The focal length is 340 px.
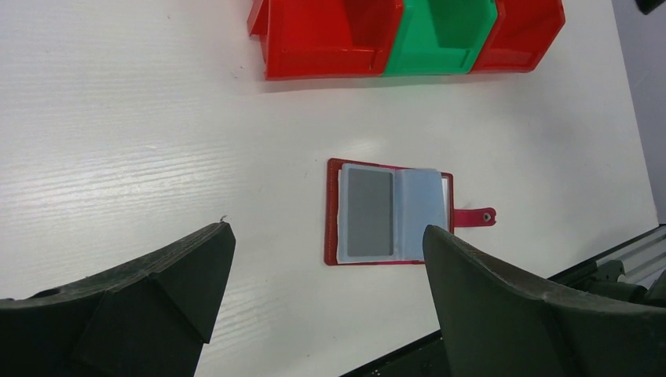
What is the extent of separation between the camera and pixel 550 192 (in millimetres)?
484

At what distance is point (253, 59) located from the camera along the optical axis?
0.313 m

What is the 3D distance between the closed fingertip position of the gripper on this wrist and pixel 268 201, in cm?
16.8

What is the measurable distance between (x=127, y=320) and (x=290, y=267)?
238 mm

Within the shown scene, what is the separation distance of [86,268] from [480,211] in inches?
14.67

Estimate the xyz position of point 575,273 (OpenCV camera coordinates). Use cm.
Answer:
(34.6, 11.8, 49.1)

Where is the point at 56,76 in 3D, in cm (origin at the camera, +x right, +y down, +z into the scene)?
(-20.6, -8.5, 24.8)

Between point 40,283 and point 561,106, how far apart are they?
642 millimetres

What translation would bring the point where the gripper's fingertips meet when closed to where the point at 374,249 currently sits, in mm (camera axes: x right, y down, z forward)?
(41, 40, 191)

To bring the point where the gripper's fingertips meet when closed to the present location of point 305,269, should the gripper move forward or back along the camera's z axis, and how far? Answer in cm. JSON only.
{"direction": "forward", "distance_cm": 16.7}

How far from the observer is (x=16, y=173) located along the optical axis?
0.763 feet

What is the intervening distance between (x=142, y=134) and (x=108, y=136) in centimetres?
2.3

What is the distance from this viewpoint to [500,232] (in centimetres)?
43.2

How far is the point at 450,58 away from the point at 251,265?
295mm

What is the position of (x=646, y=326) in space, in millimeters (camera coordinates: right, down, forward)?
(39, 17, 43)

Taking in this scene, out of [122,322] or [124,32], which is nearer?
[122,322]

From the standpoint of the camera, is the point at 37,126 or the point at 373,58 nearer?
the point at 37,126

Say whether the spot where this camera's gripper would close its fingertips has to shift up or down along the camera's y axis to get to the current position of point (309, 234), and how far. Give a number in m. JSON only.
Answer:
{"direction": "down", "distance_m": 0.023}

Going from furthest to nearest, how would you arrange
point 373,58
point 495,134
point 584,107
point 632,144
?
point 632,144 → point 584,107 → point 495,134 → point 373,58

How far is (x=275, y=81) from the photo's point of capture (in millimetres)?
320

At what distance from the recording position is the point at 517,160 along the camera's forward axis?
459mm

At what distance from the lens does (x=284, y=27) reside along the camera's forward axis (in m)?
0.325

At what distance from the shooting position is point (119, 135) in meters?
0.262

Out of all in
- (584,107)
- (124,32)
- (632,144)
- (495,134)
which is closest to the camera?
(124,32)

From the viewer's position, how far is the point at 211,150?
29.0 cm

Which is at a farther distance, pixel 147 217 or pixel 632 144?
pixel 632 144

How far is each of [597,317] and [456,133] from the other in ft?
1.286
